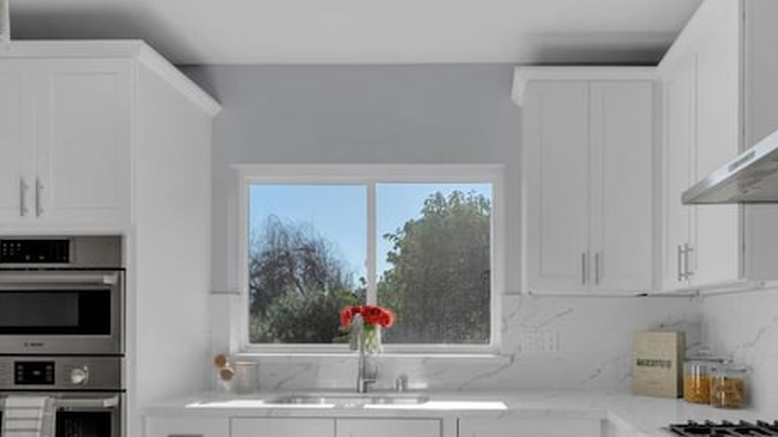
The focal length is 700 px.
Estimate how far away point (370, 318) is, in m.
3.562
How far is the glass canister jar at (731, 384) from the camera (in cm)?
292.2
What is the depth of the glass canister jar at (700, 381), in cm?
310.0
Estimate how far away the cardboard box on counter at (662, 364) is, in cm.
340.6
